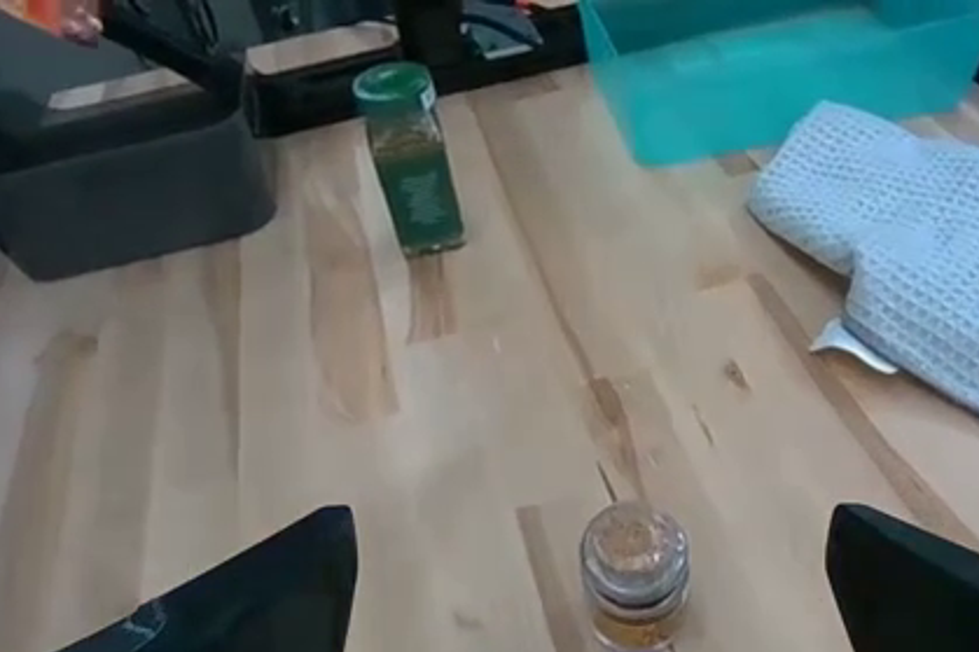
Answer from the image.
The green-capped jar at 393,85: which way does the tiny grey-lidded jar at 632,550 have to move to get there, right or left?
left
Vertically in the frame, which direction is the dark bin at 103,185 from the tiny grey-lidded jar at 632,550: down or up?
up
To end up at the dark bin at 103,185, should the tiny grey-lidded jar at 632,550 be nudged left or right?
left
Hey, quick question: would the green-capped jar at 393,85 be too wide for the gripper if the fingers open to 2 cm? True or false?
True.
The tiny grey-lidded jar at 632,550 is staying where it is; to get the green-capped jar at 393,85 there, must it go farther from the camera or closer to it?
closer
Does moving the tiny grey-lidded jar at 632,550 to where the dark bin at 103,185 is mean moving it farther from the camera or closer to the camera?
farther
